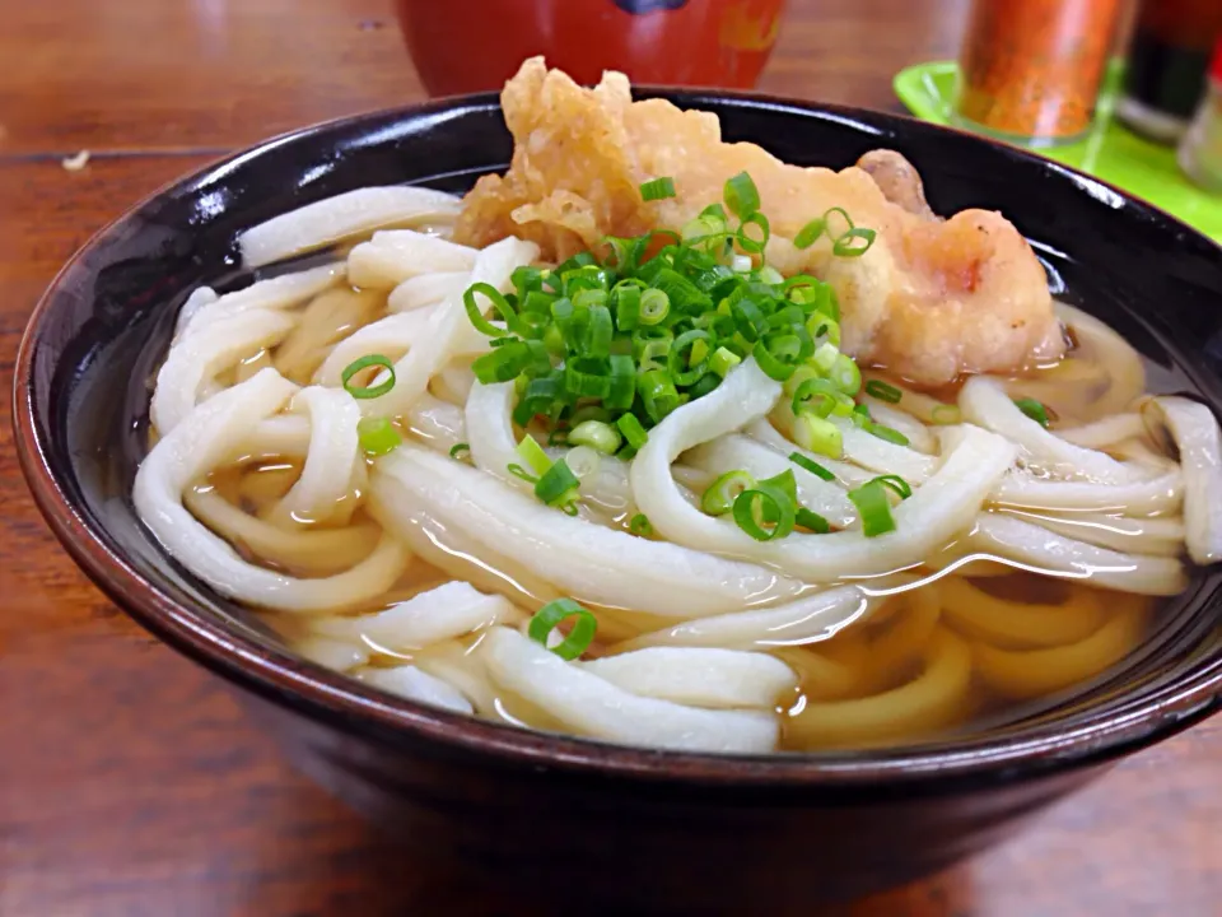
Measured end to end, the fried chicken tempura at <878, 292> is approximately 9.5 centimetres.
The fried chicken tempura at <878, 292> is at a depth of 25.8 centimetres.
